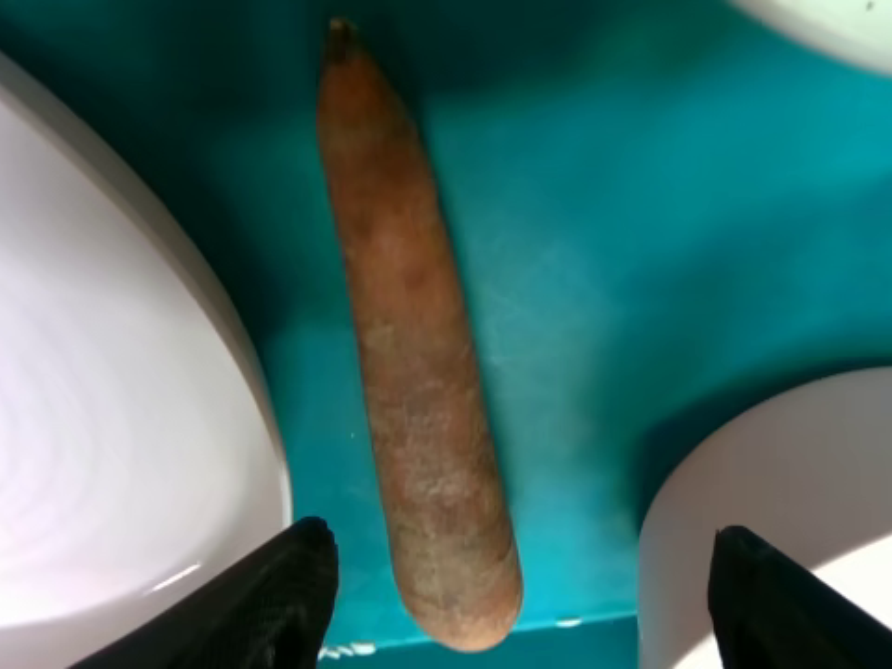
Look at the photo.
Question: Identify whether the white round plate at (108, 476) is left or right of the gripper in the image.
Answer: Left.

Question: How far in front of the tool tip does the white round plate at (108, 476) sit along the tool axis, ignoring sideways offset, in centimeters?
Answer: About 2.8 cm.

